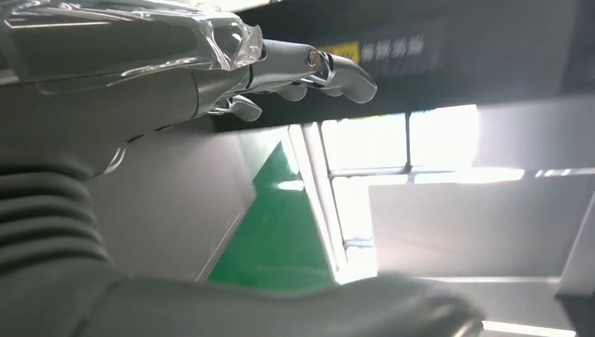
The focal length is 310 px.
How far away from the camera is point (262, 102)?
0.384 metres

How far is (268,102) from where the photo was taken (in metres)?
0.382
